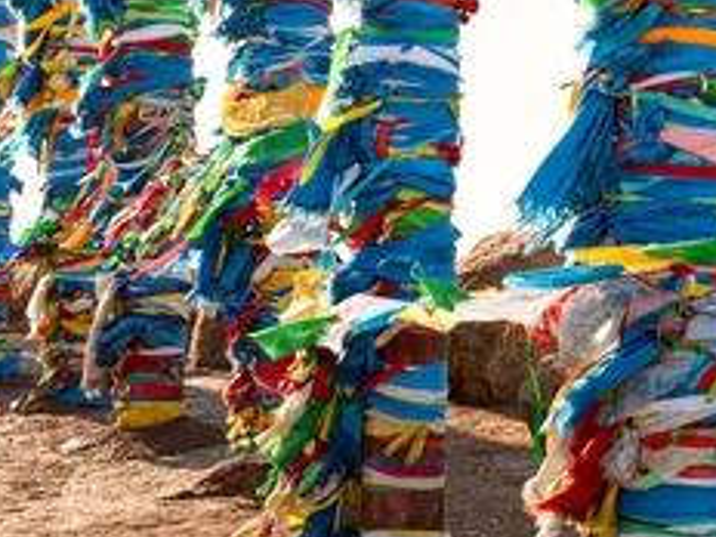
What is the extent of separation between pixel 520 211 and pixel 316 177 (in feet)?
7.90

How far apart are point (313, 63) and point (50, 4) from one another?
5.14 meters

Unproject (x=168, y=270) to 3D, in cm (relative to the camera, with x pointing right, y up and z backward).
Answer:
(-113, -1, -1107)

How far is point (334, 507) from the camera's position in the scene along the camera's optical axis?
8.18 m

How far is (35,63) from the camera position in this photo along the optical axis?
46.3ft

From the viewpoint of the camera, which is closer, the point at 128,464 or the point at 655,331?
the point at 655,331

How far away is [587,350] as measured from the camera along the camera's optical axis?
5642mm

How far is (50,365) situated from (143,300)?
2.05 meters

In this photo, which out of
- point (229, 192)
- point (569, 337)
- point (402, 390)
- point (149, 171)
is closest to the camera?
point (569, 337)

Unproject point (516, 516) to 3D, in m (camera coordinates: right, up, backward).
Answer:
(0.81, -1.26, -9.20)

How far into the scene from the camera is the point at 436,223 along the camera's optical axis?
807cm

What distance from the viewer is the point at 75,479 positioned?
10.7 metres

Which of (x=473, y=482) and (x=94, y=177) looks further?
(x=94, y=177)

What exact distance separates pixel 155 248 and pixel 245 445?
8.50 ft

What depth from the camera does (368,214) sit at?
8.04 metres

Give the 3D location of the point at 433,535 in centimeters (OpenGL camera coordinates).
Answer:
(34, -118, -805)

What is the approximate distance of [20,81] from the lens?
14.2 metres

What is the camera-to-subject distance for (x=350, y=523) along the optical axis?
26.9 feet

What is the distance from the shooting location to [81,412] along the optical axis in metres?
13.1

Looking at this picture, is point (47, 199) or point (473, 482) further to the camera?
point (47, 199)

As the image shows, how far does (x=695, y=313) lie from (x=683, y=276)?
124 millimetres

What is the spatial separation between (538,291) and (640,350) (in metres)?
0.37

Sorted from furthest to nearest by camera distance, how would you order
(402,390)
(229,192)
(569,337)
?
1. (229,192)
2. (402,390)
3. (569,337)
